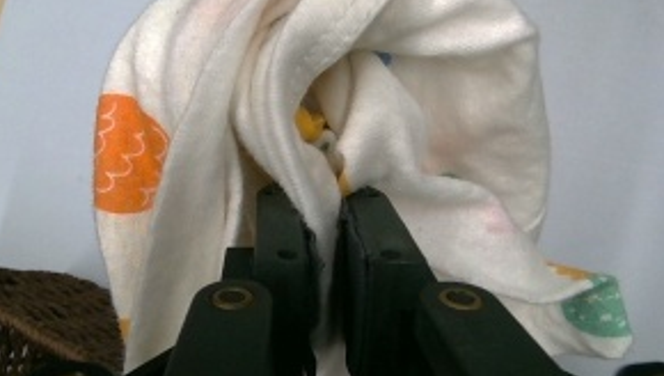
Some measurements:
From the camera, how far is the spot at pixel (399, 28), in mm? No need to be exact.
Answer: 115 mm.
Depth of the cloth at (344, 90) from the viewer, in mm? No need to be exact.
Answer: 125 mm.
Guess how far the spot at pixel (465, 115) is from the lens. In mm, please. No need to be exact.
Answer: 137 mm.
